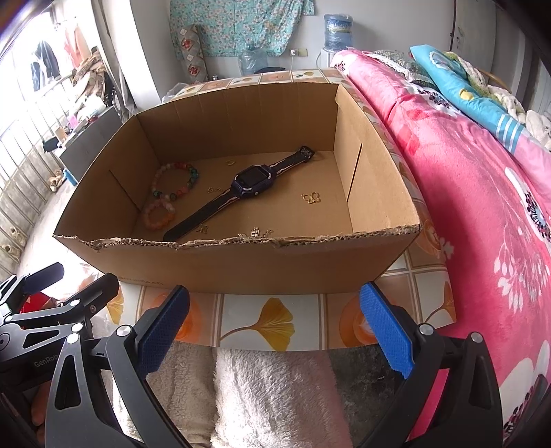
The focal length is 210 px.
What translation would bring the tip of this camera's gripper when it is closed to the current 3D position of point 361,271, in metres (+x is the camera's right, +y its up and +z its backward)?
(0.063, 0.005, -0.013)

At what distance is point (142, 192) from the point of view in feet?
0.911

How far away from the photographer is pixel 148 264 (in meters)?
0.139

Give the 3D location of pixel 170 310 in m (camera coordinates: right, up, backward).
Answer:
(-0.048, -0.038, -0.086)

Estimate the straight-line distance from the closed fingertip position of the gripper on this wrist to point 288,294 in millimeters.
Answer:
74

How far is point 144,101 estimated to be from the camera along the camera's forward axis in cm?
139.4

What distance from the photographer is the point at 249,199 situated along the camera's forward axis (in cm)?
26.6

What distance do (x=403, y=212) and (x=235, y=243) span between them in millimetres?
100

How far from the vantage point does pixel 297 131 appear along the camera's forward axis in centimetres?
28.3

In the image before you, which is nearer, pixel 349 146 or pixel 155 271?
pixel 155 271

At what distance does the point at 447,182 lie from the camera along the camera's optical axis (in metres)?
0.238

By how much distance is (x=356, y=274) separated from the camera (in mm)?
147

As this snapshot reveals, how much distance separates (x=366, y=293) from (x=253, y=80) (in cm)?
69.3

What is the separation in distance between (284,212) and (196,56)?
2.076m

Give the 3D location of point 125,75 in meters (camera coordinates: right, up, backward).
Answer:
(-1.282, 1.320, -1.129)

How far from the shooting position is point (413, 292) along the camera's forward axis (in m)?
0.180

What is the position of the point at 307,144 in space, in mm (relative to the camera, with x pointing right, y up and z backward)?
(51, 126, -299)

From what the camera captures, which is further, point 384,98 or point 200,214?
point 384,98

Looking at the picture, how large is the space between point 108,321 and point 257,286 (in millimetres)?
208

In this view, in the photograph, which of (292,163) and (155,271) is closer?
(155,271)

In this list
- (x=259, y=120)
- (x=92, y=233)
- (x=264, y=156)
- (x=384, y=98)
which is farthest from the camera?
(x=384, y=98)

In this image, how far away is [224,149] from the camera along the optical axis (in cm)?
31.0

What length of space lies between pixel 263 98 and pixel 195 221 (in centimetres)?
18.2

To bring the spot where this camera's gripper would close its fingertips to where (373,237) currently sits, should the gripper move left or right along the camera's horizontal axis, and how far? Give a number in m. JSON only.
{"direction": "right", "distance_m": 0.050}

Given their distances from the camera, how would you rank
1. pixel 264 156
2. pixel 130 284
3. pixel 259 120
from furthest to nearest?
pixel 264 156 > pixel 259 120 > pixel 130 284

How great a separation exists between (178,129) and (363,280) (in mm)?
314

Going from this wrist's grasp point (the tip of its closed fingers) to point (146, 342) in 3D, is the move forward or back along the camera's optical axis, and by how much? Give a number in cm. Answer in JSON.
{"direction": "back", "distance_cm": 6.7}
